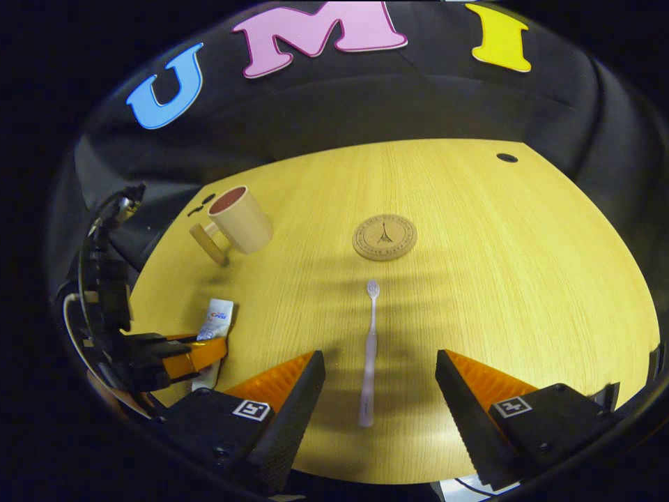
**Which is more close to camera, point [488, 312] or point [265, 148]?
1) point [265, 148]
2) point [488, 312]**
2) point [488, 312]

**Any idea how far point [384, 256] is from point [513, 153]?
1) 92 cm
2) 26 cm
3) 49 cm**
3) 49 cm

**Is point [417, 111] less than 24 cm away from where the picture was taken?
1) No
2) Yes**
1) No

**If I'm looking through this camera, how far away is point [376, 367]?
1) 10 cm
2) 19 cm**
2) 19 cm

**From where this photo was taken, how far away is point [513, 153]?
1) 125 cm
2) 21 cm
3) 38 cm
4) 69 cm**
3) 38 cm

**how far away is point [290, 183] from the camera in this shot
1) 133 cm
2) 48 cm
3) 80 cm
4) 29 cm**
2) 48 cm

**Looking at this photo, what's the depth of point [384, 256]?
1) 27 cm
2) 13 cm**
1) 27 cm

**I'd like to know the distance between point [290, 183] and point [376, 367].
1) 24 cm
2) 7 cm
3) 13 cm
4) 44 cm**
4) 44 cm

